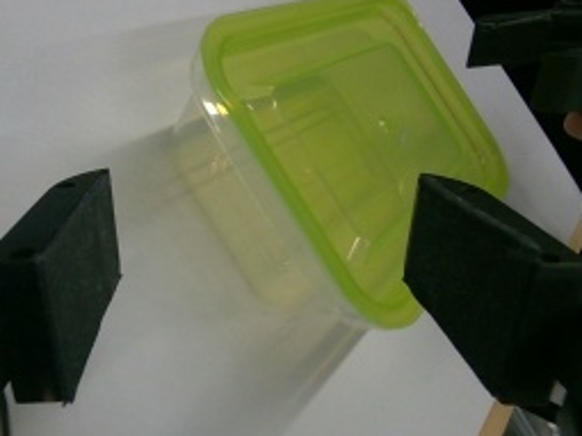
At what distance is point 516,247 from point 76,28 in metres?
0.168

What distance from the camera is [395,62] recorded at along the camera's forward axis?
23.0 centimetres

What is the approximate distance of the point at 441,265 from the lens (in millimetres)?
104

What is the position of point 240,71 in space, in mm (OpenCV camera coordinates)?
(-17, -47, 159)

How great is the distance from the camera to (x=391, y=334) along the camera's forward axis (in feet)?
0.756

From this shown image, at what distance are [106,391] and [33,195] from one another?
62mm

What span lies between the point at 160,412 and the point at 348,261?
0.235 ft

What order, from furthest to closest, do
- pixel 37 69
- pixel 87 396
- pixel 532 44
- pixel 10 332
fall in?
pixel 532 44, pixel 37 69, pixel 87 396, pixel 10 332

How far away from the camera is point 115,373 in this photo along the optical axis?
0.139 metres

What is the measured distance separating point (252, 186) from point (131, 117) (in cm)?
6.5

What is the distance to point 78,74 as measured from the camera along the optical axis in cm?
17.1

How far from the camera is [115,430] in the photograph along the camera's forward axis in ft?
0.436

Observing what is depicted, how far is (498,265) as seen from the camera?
0.087m

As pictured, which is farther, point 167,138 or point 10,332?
point 167,138

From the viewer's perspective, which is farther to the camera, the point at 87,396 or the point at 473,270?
the point at 87,396

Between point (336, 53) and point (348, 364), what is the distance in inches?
4.95

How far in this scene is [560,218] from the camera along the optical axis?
1.447 ft

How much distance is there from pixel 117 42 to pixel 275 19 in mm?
65

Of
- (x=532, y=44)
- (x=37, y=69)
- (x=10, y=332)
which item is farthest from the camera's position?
(x=532, y=44)

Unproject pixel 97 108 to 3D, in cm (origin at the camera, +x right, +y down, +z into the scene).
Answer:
(-6.9, -3.9, 17.0)

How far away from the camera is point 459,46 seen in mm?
456

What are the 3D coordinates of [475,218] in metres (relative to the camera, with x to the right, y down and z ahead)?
(0.032, 0.000, 0.092)

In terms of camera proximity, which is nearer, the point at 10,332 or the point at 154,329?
the point at 10,332
